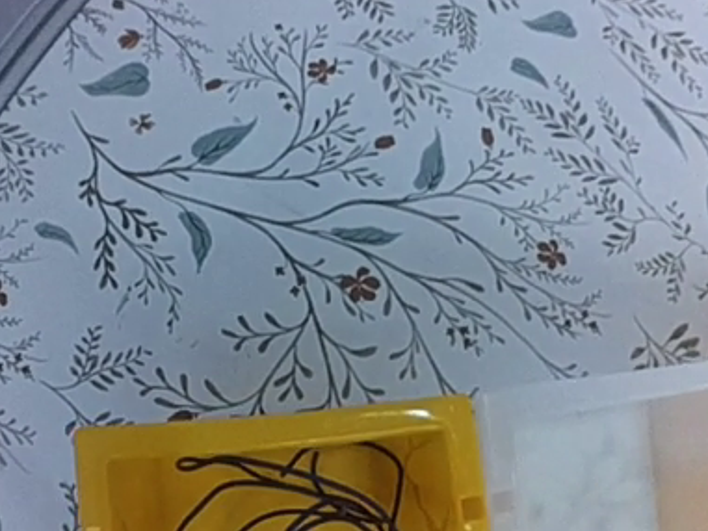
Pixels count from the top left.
**which is deeper point 344,54 or the white bin @ 614,517
A) point 344,54
B) the white bin @ 614,517**
A

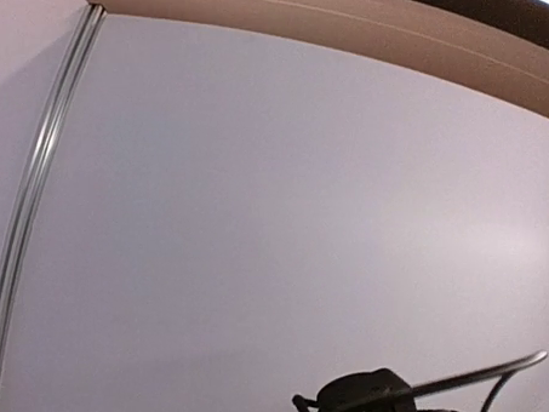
**which is deeper point 436,328 or point 126,33
A) point 436,328
B) point 126,33**
B

